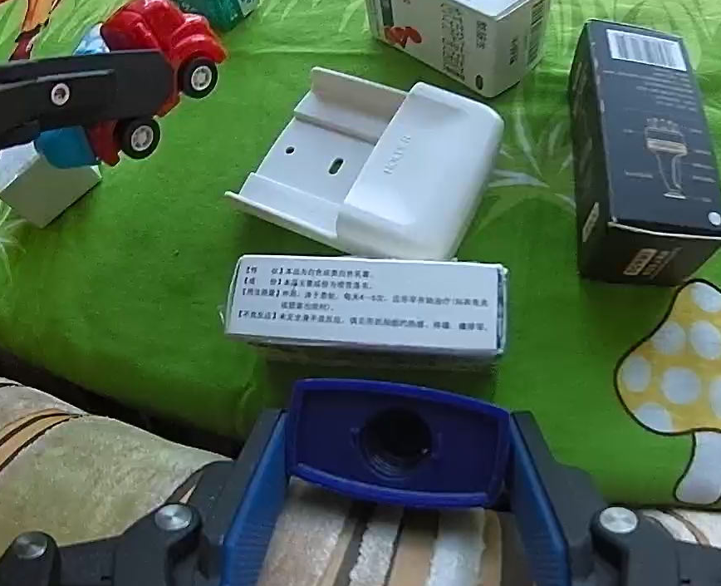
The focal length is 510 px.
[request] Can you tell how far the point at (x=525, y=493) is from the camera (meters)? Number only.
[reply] 0.091
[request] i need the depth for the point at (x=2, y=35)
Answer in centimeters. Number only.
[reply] 26.8
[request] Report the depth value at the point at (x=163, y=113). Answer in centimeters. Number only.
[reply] 13.3
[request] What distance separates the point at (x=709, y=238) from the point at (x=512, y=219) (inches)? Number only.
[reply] 2.6
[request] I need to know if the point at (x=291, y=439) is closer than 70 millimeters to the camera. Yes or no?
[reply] no
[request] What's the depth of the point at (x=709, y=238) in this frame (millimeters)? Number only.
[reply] 115
